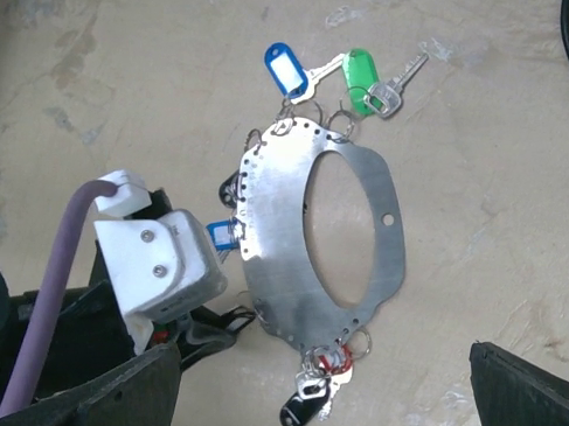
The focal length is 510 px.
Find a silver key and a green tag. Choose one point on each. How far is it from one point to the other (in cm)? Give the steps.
Silver key: at (382, 98), depth ≈ 36.0 cm
Green tag: at (358, 61), depth ≈ 36.4 cm
Gap in the image plane ≈ 3.3 cm
Depth gap = 36.4 − 36.0 = 0.4 cm
Straight-line distance = √(gap in the image plane² + depth gap²) = √(3.3² + 0.4²) = 3.3 cm
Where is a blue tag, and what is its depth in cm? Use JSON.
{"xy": [283, 63], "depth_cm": 38.4}
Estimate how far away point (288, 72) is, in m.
0.383
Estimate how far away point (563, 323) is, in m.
0.319
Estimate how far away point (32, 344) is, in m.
0.194
